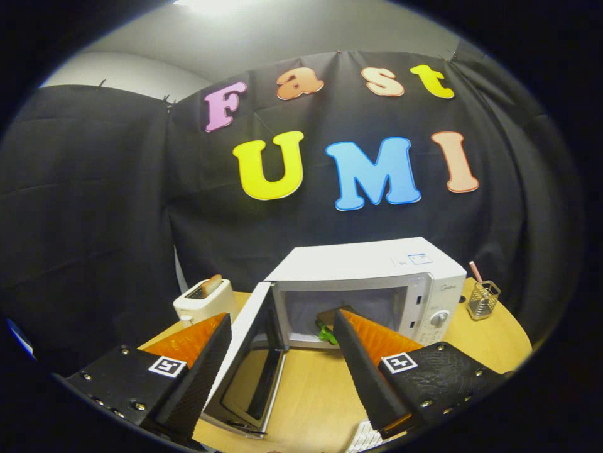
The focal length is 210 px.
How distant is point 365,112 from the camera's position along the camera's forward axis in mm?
699

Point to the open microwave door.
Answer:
(245, 365)

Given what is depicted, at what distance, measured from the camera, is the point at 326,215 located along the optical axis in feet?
2.608

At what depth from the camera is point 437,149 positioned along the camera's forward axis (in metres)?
0.640

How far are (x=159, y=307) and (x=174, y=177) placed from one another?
0.786 meters

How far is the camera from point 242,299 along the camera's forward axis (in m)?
0.736

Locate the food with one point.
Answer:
(325, 327)

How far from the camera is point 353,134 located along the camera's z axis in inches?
28.62

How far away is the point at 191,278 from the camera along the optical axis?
3.206 ft

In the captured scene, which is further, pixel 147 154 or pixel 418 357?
pixel 147 154

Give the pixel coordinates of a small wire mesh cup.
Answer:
(483, 299)

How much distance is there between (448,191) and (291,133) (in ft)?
2.297

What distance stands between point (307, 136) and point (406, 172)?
42.2 cm

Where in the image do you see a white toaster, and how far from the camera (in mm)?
(203,301), 465 mm

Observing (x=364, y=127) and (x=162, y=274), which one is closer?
(x=364, y=127)

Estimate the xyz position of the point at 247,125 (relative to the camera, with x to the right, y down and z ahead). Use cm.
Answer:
(-23.7, -54.3, 82.9)

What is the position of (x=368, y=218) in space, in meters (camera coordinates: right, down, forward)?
(0.256, -0.038, 0.758)

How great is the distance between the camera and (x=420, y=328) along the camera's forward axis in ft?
1.015

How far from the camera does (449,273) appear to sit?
28.3 cm

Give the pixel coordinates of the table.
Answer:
(315, 390)

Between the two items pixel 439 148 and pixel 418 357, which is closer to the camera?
pixel 418 357

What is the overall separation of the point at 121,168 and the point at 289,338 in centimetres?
103.3
